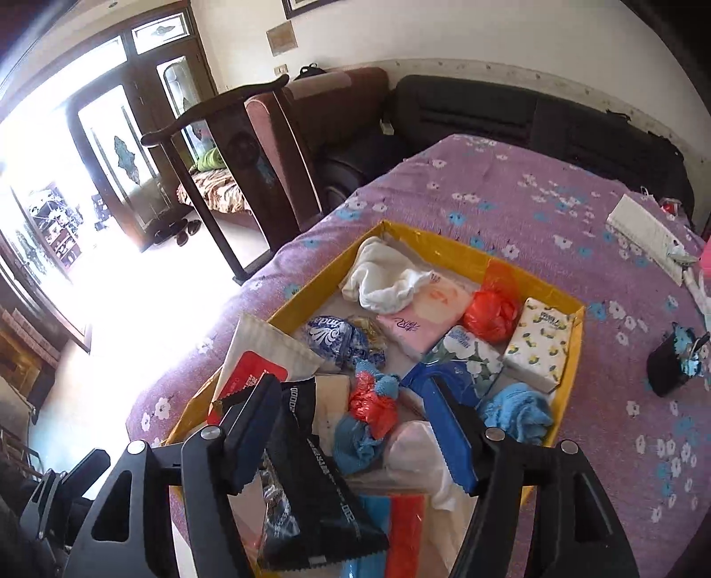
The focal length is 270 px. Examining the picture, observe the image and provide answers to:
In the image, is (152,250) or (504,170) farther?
(152,250)

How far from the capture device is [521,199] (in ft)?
1.157

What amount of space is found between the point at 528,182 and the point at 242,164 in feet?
2.284

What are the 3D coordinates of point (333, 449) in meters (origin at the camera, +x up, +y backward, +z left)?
(-0.096, -0.167, 0.012)

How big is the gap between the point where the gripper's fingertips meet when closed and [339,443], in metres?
0.067

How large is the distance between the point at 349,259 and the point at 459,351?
140 mm

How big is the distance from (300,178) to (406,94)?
83.5 cm

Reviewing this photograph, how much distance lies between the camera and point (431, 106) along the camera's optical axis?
1.166m

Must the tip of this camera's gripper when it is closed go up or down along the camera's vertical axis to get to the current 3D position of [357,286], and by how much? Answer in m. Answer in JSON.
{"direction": "up", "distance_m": 0.055}

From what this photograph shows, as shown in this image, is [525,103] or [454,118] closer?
[525,103]

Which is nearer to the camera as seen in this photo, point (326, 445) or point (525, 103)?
point (326, 445)

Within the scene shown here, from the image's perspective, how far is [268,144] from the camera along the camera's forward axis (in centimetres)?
107.1

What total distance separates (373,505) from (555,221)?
0.419 m

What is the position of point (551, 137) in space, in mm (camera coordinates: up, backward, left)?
(821, -851, -966)

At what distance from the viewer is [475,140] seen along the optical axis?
1.713ft

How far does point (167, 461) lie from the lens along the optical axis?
0.193ft

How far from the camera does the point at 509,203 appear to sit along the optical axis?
34.9cm

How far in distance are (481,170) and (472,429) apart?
19.76 inches

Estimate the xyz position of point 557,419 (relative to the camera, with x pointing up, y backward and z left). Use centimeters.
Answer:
(-7.5, -13.2, -13.8)

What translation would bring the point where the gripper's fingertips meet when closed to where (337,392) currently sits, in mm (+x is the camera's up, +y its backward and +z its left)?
(-27, -67, 11)

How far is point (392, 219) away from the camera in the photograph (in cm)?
34.6

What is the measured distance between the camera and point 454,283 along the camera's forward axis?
235 mm

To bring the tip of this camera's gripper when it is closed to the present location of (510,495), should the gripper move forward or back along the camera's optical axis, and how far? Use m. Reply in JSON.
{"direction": "back", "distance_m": 0.083}

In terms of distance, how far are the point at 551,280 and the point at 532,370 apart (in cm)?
13.9

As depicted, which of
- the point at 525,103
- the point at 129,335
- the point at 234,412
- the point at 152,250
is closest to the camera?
the point at 234,412

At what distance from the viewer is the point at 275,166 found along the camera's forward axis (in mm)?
1147

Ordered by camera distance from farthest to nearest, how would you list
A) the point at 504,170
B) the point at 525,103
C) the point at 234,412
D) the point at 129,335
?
1. the point at 129,335
2. the point at 525,103
3. the point at 504,170
4. the point at 234,412
